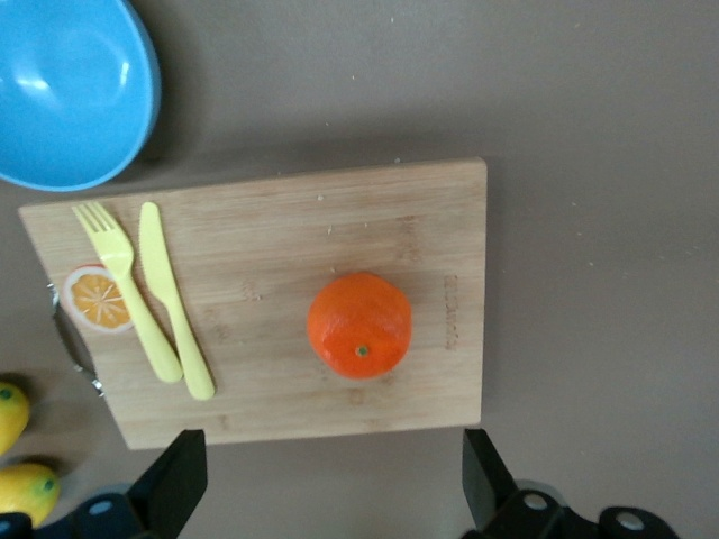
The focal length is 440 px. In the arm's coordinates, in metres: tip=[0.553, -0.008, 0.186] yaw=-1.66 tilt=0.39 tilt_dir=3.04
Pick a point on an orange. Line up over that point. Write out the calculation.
Orange: at (361, 313)
Where the gripper would land: (349, 249)
Error right in the picture ≈ 0.009 m
Error up in the picture ≈ -0.023 m
Picture right, in the arm's axes = (cos(yaw), sin(yaw)) = (cos(-1.66), sin(-1.66)) = (-0.089, -0.996)
Picture up, in the arm's axes = (-sin(yaw), cos(yaw)) = (0.996, -0.089)
Move = error right × picture right + error up × picture up = 0.009 × (-0.089, -0.996) + (-0.023) × (0.996, -0.089) = (-0.024, -0.007) m
Goal = tip + move = (0.553, -0.008) + (-0.024, -0.007) = (0.529, -0.015) m
Distance to move = √((-0.024)² + (-0.007)²) = 0.025 m
Lined up already (within 0.02 m)? 0.025 ≥ 0.02, so no
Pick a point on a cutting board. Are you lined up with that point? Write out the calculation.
Cutting board: at (255, 246)
Where the gripper would land: (349, 249)
Error right in the picture ≈ -0.069 m
Error up in the picture ≈ 0.004 m
Picture right, in the arm's axes = (cos(yaw), sin(yaw)) = (cos(-1.66), sin(-1.66)) = (-0.089, -0.996)
Picture up, in the arm's axes = (-sin(yaw), cos(yaw)) = (0.996, -0.089)
Move = error right × picture right + error up × picture up = -0.069 × (-0.089, -0.996) + 0.004 × (0.996, -0.089) = (0.010, 0.068) m
Goal = tip + move = (0.553, -0.008) + (0.010, 0.068) = (0.563, 0.060) m
Distance to move = √(0.010² + 0.068²) = 0.069 m
Lined up (within 0.02 m)? 0.069 ≥ 0.02, so no
